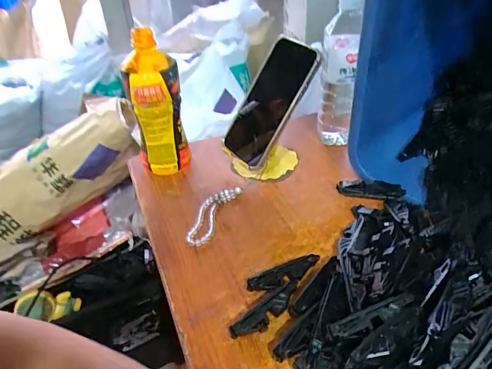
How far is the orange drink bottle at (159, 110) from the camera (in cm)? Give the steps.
Edge pixels: (140, 26), (168, 174)
Physical size ≈ 20.3 cm
Size in the image = √((168 - 140)² + (174 - 26)²) = 151 px
Focal length ≈ 390 px
Depth = focal length · physical size / size in the image = 390 · 20.3 / 151 = 52.4 cm
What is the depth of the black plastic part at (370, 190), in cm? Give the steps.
Edge pixels: (336, 185), (405, 193)
Physical size ≈ 8.8 cm
Size in the image = √((405 - 336)² + (193 - 185)²) = 69 px
Depth = focal length · physical size / size in the image = 390 · 8.8 / 69 = 49.7 cm
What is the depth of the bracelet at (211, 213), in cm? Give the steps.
Edge pixels: (228, 188), (190, 246)
Physical size ≈ 8.6 cm
Size in the image = √((228 - 190)² + (246 - 188)²) = 69 px
Depth = focal length · physical size / size in the image = 390 · 8.6 / 69 = 48.6 cm
